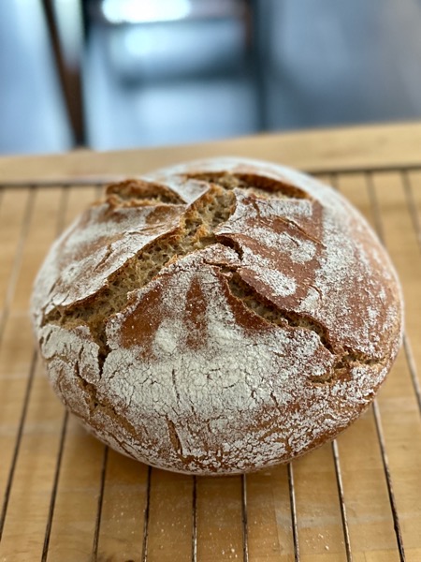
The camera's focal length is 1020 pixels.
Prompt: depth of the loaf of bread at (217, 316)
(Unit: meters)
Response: 0.588 m

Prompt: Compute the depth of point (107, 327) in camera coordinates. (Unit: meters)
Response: 0.597 m

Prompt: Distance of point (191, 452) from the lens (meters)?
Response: 0.592 m

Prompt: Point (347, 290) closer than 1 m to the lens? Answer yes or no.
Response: yes

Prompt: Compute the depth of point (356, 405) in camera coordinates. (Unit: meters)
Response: 0.600 m

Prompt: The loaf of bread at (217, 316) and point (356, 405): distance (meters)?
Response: 0.098 m

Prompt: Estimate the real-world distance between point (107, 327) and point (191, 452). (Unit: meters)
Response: 0.088 m

